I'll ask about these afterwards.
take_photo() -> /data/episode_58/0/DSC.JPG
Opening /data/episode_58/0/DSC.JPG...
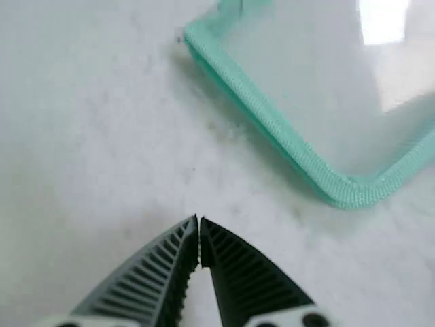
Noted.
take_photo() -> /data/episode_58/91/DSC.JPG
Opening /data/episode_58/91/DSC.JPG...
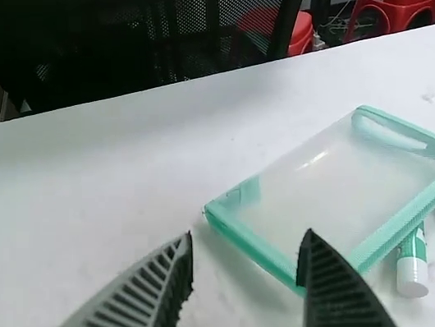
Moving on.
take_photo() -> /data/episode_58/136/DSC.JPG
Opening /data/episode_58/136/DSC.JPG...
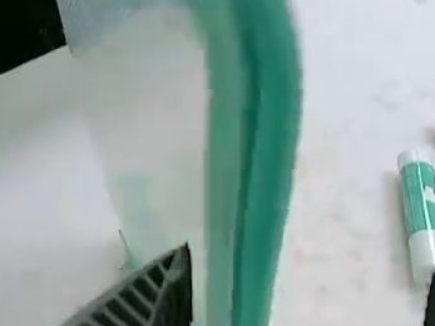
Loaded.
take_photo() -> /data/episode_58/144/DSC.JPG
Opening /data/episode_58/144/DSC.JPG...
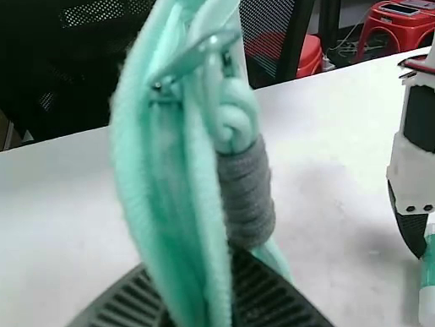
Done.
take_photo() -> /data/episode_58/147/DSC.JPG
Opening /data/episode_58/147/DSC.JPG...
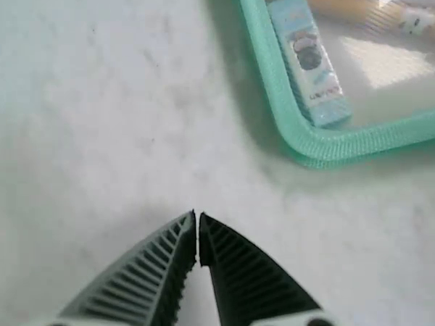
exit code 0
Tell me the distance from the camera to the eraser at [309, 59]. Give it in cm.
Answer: 15.5 centimetres.
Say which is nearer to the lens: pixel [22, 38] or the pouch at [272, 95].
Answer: The pouch at [272, 95].
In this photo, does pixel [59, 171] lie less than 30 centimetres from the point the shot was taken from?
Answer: Yes.
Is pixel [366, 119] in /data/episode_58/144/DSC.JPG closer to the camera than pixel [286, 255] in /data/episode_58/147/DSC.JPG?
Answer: No.
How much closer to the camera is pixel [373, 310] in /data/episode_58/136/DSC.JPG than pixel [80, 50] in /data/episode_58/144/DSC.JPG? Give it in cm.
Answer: 23.8 centimetres.
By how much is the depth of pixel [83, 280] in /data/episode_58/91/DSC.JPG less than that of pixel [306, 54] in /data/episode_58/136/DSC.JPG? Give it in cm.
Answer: 14.8 centimetres.
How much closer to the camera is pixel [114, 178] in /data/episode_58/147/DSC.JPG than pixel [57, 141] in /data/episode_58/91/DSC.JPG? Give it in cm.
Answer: 27.3 centimetres.
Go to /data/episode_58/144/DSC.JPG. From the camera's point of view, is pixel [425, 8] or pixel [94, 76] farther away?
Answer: Pixel [425, 8].
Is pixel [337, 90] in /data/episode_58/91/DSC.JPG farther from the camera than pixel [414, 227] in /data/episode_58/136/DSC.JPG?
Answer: Yes.
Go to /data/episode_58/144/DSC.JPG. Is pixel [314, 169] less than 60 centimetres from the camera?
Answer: Yes.
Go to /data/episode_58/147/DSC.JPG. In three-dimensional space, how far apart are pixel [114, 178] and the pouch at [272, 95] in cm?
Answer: 8.4 centimetres.
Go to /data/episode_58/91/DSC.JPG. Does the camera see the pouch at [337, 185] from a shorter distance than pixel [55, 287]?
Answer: No.
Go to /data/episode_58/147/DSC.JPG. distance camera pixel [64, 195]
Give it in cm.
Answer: 15.7 centimetres.
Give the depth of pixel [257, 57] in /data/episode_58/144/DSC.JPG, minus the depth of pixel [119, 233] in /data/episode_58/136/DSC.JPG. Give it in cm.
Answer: 24.8 centimetres.
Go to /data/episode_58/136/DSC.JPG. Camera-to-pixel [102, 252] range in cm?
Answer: 33.9 centimetres.
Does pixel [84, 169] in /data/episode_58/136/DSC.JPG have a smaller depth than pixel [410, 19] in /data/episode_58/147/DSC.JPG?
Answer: No.
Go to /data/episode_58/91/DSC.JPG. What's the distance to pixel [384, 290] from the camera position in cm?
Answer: 26.9 centimetres.
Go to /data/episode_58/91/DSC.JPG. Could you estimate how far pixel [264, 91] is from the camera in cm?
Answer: 48.1 centimetres.
